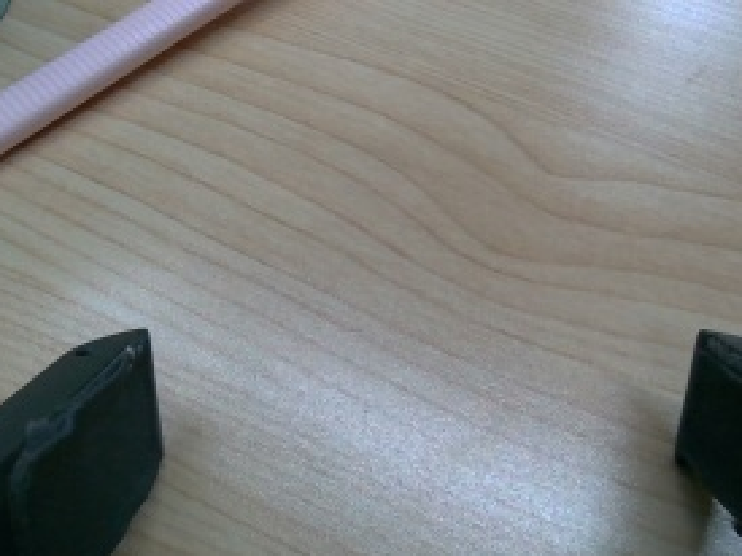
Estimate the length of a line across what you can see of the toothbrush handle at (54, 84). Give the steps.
True size ≈ 1.1 cm
Endpoints: (44, 68), (71, 111)
Size in the image = √((71 - 44)² + (111 - 68)²) = 51 px
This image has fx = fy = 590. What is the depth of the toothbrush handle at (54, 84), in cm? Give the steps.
Depth = focal length · true size / size in the image = 590 · 1.1 / 51 = 12.7 cm
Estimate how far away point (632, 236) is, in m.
0.12
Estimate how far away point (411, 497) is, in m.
0.10
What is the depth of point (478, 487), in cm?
9.8
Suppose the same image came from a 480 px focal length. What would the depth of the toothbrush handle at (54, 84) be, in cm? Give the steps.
Depth = focal length · true size / size in the image = 480 · 1.1 / 51 = 10.4 cm
